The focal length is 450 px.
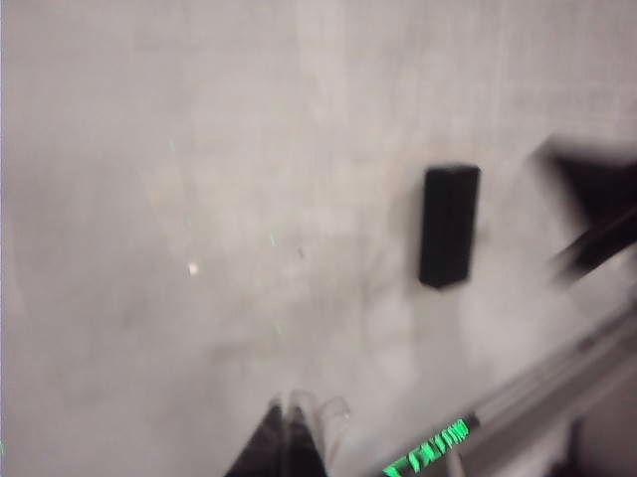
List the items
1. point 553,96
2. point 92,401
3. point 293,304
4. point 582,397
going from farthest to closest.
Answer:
1. point 582,397
2. point 553,96
3. point 293,304
4. point 92,401

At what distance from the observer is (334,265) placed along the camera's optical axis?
1.325 feet

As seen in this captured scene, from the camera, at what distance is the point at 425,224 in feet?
1.483

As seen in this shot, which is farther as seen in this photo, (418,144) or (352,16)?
(418,144)

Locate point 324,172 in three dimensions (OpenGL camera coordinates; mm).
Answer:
(-2, 55, -367)

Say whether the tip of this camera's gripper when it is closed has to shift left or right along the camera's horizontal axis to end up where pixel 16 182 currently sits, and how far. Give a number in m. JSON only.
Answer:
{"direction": "left", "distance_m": 0.162}

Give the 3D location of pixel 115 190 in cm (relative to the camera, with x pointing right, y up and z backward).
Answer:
(-13.0, 3.1, -28.1)

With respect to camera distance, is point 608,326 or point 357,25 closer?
point 357,25

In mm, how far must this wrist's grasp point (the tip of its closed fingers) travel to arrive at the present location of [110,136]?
234

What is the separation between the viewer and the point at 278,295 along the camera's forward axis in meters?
0.378

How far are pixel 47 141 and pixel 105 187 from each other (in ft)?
0.128

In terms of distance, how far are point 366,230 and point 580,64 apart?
0.343 m

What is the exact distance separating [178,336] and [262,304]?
0.069m

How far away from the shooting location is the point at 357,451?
0.504 m

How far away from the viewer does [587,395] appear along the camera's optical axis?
0.673m

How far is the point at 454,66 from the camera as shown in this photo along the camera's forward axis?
1.361 feet

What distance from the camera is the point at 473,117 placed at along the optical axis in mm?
451

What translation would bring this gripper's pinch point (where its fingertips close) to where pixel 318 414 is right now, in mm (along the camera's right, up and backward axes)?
(1, -137, -357)

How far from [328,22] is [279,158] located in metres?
0.104

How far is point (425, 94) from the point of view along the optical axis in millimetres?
405

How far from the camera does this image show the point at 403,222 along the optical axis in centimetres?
43.8

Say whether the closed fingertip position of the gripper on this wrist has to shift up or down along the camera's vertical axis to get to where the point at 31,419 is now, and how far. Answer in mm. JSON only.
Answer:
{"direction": "down", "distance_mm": 80}

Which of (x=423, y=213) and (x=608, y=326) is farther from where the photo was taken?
(x=608, y=326)

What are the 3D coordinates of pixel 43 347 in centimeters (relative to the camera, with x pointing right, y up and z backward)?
(-17.8, -6.8, -28.5)

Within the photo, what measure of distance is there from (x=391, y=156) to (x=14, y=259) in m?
0.291

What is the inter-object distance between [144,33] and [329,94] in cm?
13.7

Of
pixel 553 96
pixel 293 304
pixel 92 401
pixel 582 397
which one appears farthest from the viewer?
pixel 582 397
